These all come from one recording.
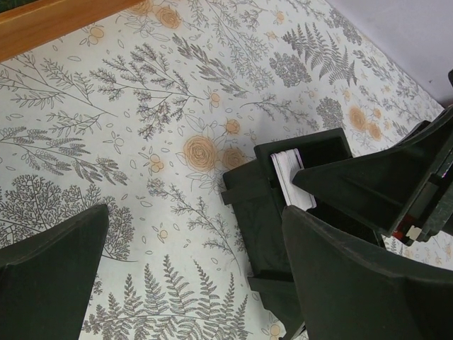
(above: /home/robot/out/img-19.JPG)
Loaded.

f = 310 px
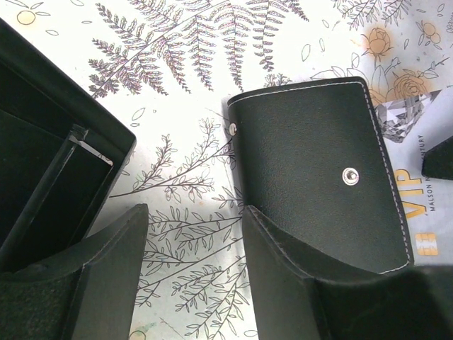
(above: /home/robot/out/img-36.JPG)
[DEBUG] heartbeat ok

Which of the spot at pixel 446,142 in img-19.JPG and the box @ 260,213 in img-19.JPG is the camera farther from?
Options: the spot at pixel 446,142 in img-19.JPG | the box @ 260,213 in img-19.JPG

the box @ 260,213 in img-19.JPG

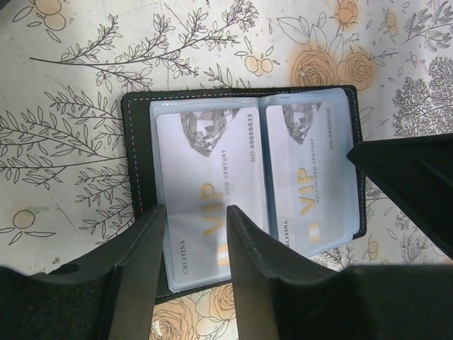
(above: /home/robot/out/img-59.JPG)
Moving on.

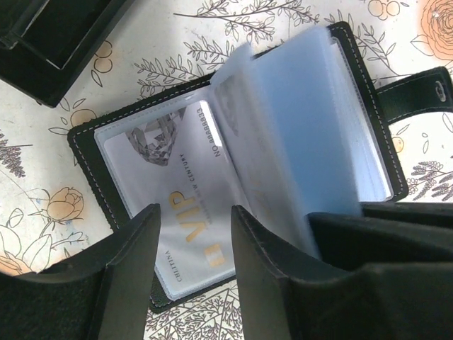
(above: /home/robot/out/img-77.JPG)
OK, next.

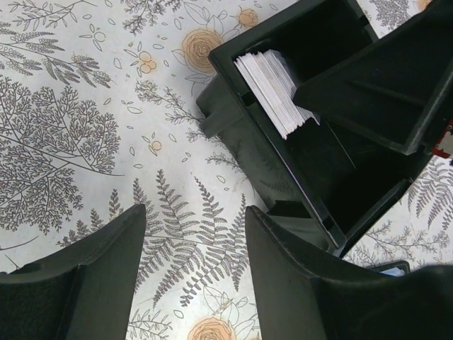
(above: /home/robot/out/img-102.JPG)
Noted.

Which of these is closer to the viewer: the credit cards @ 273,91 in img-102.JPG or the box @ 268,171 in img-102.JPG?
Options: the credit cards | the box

the credit cards

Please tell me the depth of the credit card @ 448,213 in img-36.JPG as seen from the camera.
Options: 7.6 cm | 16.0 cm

16.0 cm

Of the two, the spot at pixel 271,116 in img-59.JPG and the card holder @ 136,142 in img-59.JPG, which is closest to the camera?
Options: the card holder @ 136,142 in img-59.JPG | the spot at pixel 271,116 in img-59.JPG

the card holder @ 136,142 in img-59.JPG

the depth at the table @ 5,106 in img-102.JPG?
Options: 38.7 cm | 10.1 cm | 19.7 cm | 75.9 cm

19.7 cm

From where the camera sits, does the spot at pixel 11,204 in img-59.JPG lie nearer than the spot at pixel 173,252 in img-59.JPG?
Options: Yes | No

Yes

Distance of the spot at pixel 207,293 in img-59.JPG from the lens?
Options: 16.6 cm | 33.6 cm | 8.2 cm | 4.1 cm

16.6 cm

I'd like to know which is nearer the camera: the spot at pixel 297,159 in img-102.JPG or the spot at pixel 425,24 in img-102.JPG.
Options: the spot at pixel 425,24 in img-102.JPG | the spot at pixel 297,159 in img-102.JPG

the spot at pixel 425,24 in img-102.JPG

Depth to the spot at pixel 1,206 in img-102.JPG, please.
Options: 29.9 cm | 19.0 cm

19.0 cm

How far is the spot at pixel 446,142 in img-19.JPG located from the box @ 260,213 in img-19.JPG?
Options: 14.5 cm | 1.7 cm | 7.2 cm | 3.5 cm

14.5 cm

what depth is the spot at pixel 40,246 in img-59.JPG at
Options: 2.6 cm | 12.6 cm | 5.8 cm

12.6 cm

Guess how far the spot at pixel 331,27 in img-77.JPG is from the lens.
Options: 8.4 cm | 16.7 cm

16.7 cm

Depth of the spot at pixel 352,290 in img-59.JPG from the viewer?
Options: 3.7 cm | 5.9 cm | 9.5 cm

3.7 cm

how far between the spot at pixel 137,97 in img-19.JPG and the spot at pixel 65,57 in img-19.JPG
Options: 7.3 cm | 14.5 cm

7.3 cm

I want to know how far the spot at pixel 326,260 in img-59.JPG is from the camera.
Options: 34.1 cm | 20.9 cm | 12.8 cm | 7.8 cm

20.9 cm

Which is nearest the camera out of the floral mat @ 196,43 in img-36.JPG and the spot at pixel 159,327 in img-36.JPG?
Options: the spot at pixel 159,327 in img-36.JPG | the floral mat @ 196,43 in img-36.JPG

the spot at pixel 159,327 in img-36.JPG

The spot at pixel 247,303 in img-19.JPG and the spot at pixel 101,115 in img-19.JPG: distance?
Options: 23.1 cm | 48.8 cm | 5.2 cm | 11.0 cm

23.1 cm

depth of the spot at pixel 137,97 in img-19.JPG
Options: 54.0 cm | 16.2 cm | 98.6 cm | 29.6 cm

29.6 cm

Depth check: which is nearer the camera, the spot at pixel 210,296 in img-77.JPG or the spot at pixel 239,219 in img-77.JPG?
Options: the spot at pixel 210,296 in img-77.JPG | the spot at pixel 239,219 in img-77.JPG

the spot at pixel 239,219 in img-77.JPG

